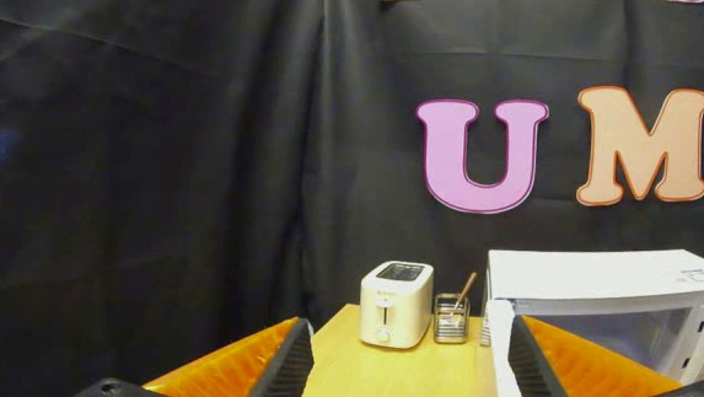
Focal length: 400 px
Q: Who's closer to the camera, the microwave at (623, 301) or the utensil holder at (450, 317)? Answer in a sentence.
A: The microwave is closer.
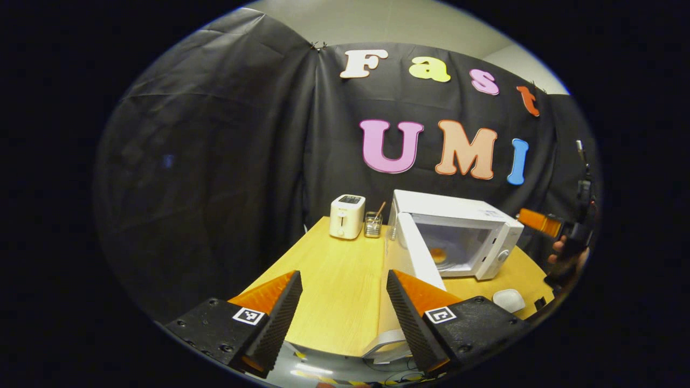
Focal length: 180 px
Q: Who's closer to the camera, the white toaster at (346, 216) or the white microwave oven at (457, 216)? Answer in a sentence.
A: The white microwave oven is closer.
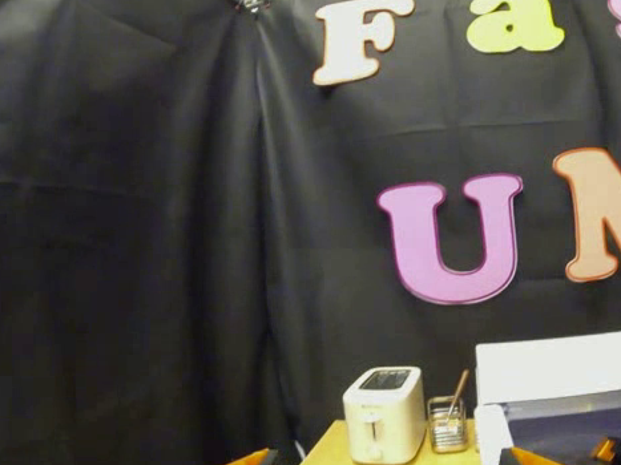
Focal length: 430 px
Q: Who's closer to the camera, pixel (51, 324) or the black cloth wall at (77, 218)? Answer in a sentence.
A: Pixel (51, 324) is closer.
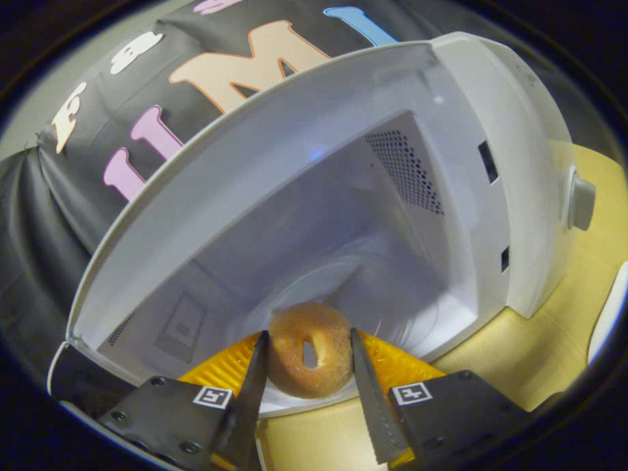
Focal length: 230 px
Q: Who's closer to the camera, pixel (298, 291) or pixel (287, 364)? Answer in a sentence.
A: Pixel (287, 364) is closer.
